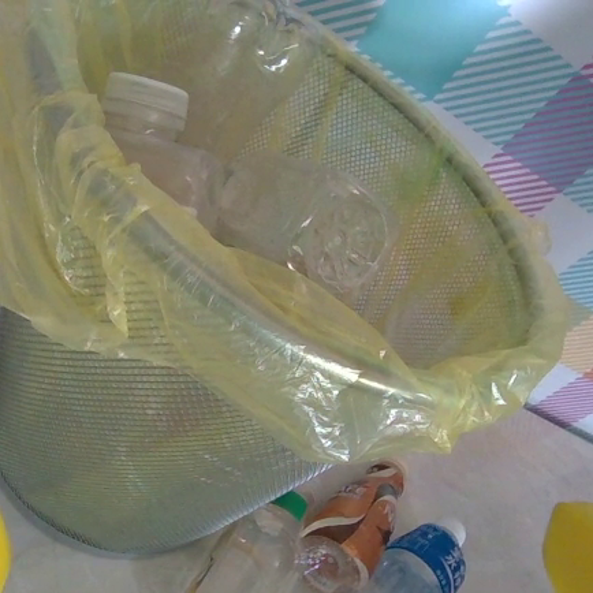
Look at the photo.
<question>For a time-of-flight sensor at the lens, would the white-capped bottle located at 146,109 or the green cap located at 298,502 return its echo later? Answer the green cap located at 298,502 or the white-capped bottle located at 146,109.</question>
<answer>the green cap</answer>
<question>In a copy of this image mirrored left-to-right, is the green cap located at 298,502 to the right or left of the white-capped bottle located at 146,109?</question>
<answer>left</answer>
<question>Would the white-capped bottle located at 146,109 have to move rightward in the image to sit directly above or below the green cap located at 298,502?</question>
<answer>yes</answer>
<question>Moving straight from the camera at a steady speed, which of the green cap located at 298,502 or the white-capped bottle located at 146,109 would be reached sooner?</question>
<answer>the white-capped bottle</answer>
